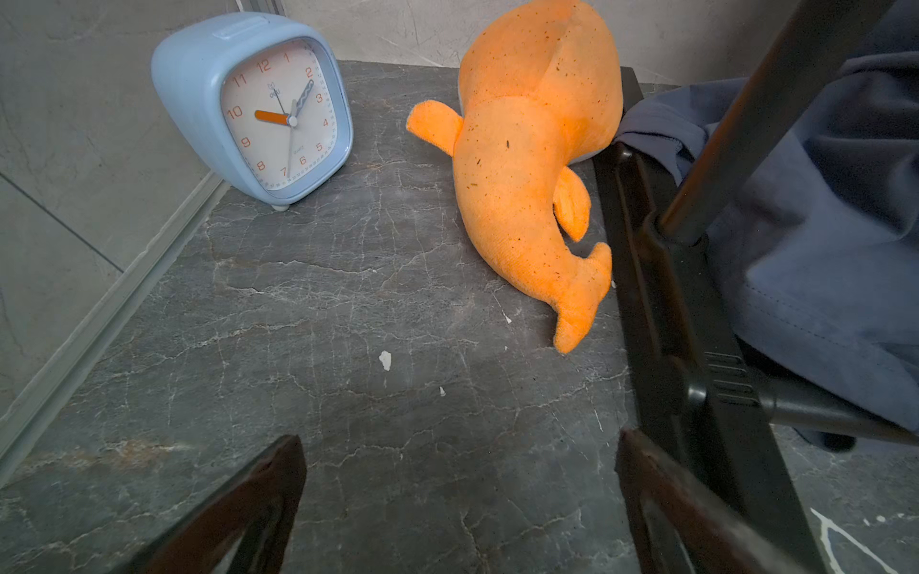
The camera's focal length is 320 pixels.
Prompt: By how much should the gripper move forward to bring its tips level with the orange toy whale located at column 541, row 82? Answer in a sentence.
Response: Along the gripper's pointing direction, the orange toy whale located at column 541, row 82 lies ahead of the fingertips by 6 inches.

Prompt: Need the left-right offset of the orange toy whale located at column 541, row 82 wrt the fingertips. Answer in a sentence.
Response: The lateral offset of the orange toy whale located at column 541, row 82 from the gripper fingertips is 2 inches to the right.

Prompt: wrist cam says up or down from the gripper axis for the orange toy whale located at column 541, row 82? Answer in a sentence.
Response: To line up on the orange toy whale located at column 541, row 82, the camera view shows the gripper should go up.

